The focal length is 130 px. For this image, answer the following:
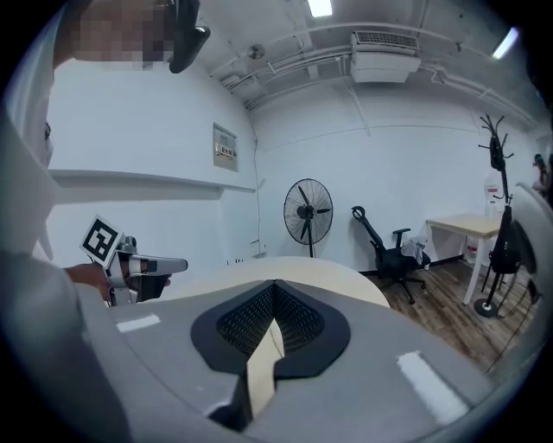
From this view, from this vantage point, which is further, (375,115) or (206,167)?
(375,115)

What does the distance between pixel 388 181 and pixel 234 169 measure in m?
2.070

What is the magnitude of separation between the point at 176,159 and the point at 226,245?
3.432 ft

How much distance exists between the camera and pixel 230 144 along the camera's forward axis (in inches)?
60.89

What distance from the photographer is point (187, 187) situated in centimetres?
111.3

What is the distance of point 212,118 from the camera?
1.222 meters

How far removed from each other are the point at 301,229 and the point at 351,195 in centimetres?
87.6

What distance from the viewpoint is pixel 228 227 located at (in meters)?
1.532

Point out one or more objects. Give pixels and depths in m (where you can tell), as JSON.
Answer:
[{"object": "desk", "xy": [462, 227]}, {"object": "black chair", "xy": [388, 252]}, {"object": "standing fan", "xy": [308, 207], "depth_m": 1.503}]

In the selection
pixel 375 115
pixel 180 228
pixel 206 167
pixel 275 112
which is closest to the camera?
pixel 180 228

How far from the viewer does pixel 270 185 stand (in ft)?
6.602

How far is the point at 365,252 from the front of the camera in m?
1.605

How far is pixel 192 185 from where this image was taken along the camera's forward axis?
45.66 inches

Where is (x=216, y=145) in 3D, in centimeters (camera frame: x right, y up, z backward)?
(-70.4, 83.3, -132.5)

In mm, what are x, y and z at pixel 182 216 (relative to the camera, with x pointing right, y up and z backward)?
(-867, 8, -1048)

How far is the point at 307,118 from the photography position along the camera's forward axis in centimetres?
171.1

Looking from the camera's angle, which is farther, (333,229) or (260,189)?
(260,189)

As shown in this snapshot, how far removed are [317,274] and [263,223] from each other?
5.017 ft
